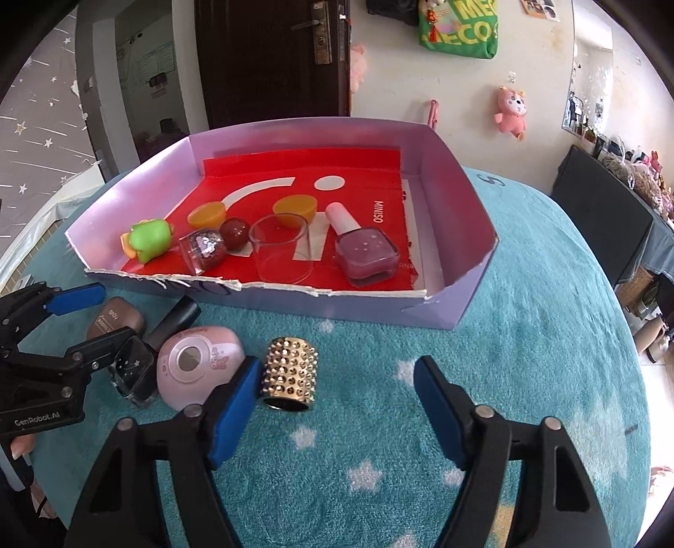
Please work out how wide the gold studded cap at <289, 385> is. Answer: Approximately 0.9 inches.
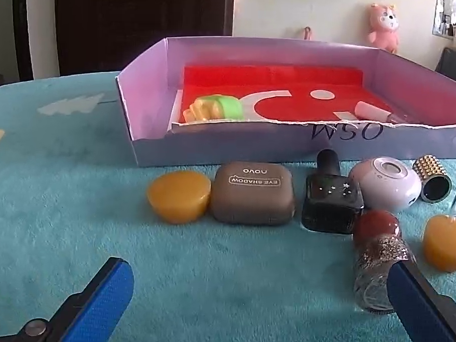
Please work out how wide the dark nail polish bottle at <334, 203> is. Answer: Approximately 1.3 inches.
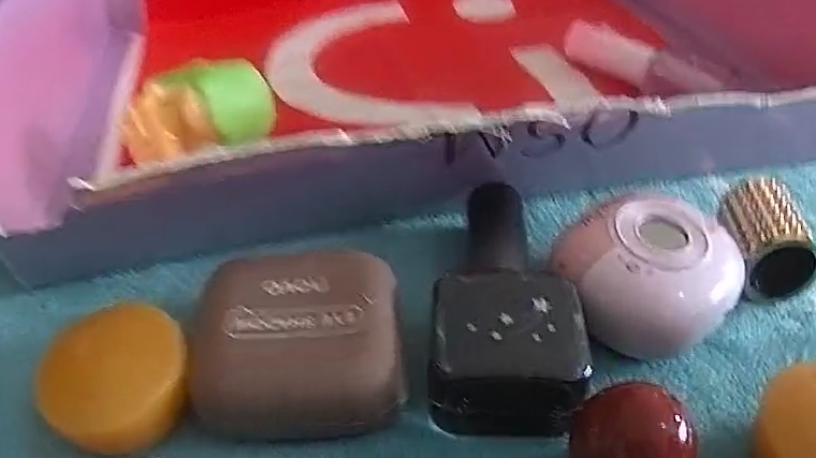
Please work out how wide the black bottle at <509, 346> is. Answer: Approximately 1.3 inches.
